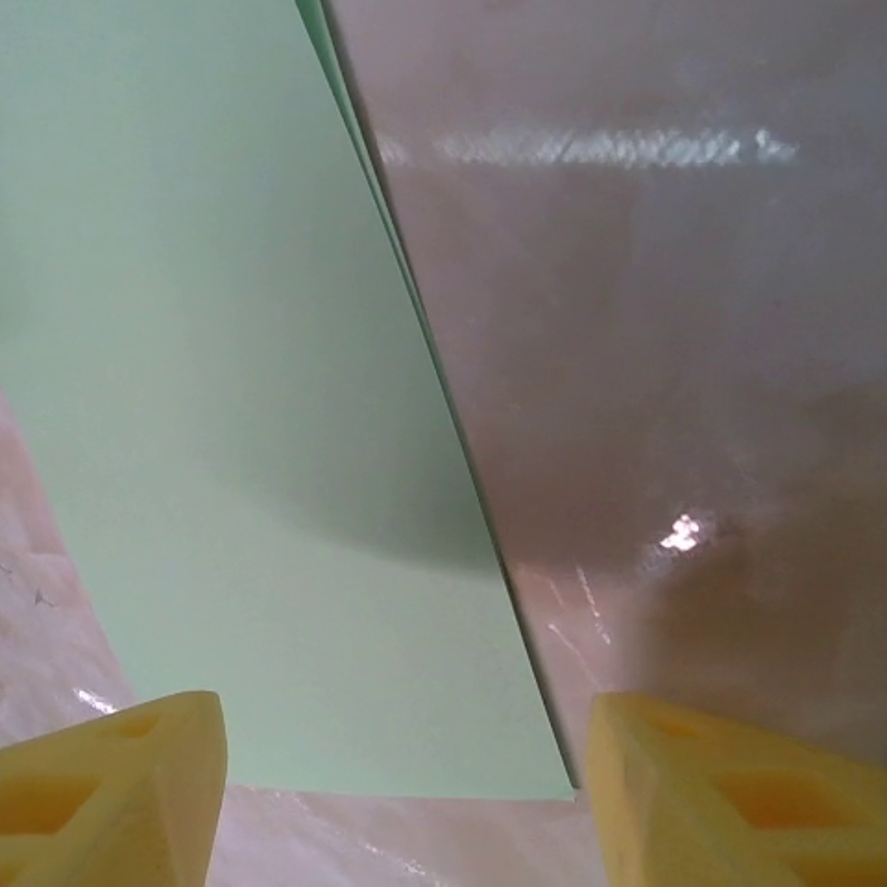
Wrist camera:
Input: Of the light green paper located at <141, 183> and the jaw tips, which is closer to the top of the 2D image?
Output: the light green paper located at <141, 183>
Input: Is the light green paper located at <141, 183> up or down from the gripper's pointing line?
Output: up
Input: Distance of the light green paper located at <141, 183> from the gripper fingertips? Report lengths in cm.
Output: 8.6 cm
